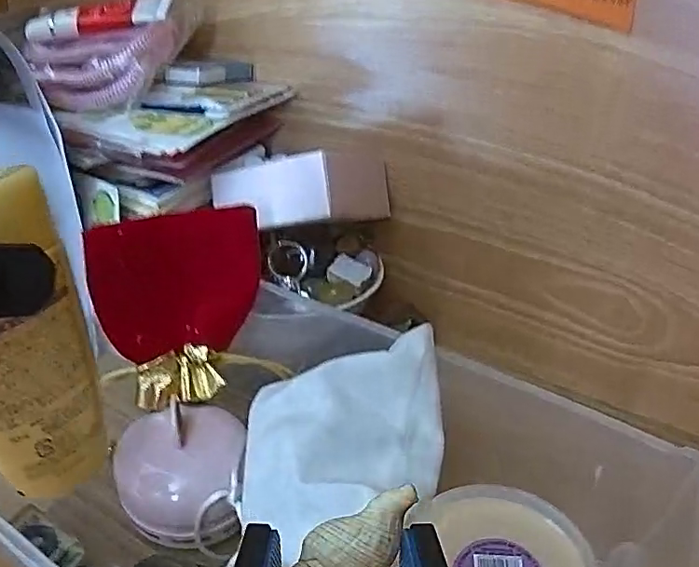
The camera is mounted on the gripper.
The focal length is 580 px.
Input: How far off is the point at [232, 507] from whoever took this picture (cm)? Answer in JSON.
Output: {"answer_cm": 20.1}
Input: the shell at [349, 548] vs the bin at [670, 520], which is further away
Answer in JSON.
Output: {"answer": "bin"}
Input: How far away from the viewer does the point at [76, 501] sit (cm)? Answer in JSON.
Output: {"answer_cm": 22.9}
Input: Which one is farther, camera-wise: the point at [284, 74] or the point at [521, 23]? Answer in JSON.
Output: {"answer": "point at [284, 74]"}
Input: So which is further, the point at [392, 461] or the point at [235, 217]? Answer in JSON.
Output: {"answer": "point at [235, 217]"}
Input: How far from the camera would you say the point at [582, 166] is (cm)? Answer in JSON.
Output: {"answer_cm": 27.9}
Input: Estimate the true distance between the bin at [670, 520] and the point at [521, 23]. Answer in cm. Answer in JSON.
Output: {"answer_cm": 23.7}
